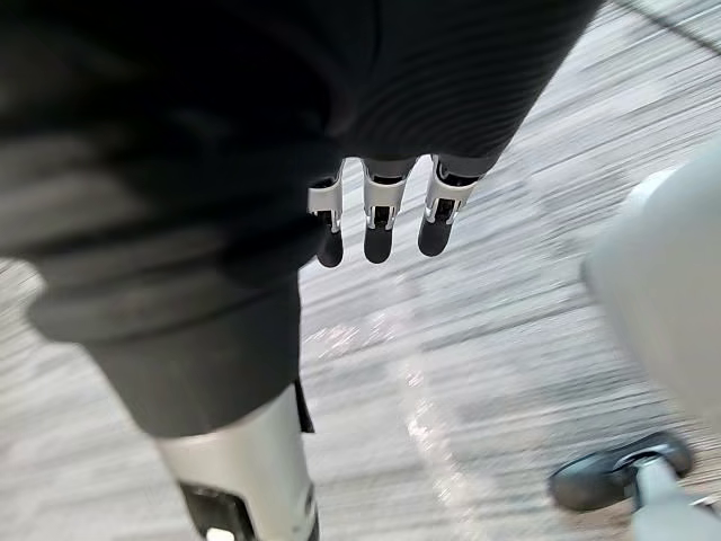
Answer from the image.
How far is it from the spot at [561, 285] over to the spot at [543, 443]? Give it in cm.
22.7
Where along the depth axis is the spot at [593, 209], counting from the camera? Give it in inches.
19.6
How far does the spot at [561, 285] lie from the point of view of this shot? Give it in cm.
49.9
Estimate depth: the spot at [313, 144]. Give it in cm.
6.3
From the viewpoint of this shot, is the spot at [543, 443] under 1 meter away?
Yes.
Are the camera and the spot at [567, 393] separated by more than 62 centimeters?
No.
